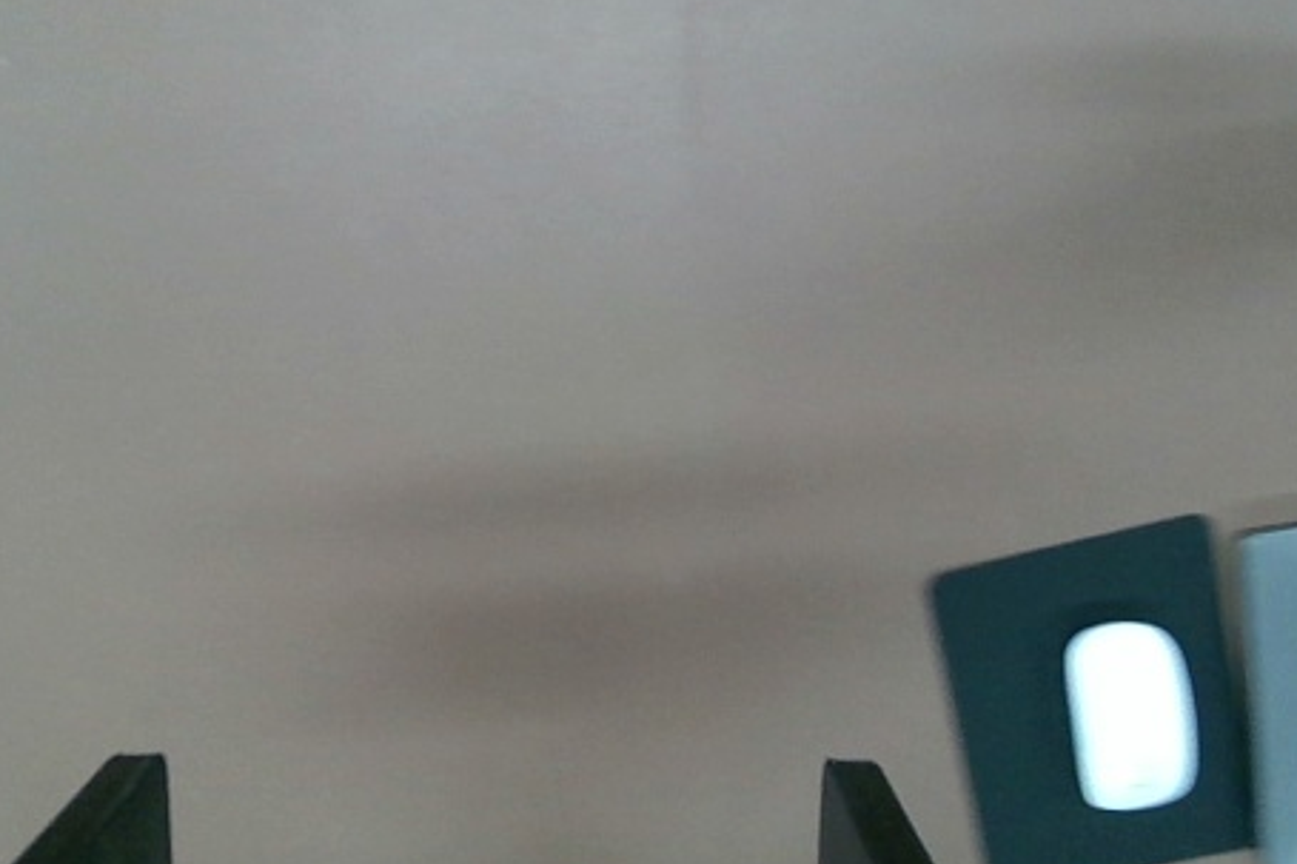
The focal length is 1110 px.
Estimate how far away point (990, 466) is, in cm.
61.0
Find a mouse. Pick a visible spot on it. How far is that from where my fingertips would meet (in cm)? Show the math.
Where the fingertips would meet: at (498, 783), depth ≈ 16.4 cm
Mouse: at (1133, 708), depth ≈ 61.1 cm
Forward = object depth - fingertip depth = 61.1 - 16.4 = 44.7 cm
Right of the fingertips ≈ 32.5 cm
Down from the fingertips ≈ 12.8 cm
Total distance = √(forward² + right² + down²) = √(44.7² + 32.5² + 12.8²) = 56.7 cm
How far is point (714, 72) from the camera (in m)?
0.584
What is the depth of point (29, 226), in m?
0.609
